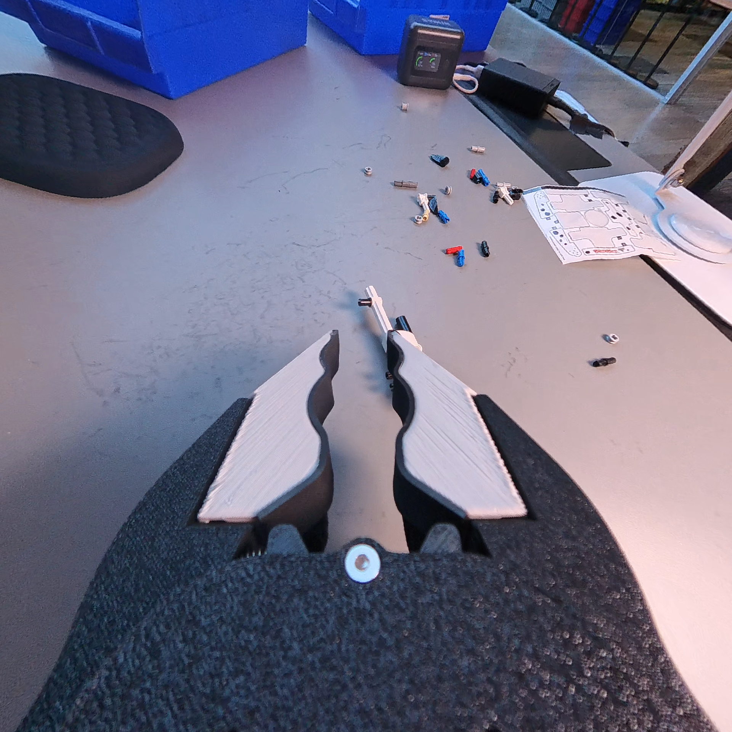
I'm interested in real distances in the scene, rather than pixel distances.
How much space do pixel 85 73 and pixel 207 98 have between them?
0.13 metres

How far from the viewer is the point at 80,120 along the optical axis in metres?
0.26

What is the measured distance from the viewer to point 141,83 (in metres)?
0.33

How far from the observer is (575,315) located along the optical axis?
0.25m

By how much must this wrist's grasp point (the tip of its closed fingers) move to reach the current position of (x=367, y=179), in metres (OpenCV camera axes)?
(0.002, -0.171, 0.153)

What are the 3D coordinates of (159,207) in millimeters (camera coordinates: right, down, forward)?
(-166, -127, 247)

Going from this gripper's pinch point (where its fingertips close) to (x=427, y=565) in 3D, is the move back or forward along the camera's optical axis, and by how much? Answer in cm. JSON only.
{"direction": "back", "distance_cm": 10.1}

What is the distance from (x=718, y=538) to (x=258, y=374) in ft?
0.92

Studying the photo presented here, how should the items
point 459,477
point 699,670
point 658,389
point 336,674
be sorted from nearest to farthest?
point 336,674 → point 459,477 → point 699,670 → point 658,389

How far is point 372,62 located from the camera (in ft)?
1.51

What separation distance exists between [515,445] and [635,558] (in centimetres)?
15.6

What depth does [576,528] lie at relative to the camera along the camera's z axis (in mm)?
61

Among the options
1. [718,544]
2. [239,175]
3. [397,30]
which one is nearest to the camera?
[718,544]

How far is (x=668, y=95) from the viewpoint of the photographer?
2.67 metres

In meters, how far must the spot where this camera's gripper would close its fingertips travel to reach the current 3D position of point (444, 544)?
0.11

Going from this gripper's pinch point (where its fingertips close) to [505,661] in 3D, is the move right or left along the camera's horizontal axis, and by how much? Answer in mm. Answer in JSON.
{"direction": "right", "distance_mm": 19}

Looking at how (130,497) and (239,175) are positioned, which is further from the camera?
(239,175)

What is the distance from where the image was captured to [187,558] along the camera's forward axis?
0.183ft

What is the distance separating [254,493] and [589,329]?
0.27 metres

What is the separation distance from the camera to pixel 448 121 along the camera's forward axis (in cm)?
39.5

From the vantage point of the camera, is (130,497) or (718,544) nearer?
(130,497)

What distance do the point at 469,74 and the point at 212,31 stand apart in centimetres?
36.2

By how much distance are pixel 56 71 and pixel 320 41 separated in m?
0.35

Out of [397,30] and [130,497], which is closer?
[130,497]

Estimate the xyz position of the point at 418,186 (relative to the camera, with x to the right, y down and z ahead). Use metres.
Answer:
(0.054, -0.183, 0.312)

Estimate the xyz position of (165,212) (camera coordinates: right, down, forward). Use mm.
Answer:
(-160, -123, 245)

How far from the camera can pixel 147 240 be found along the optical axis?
228 millimetres
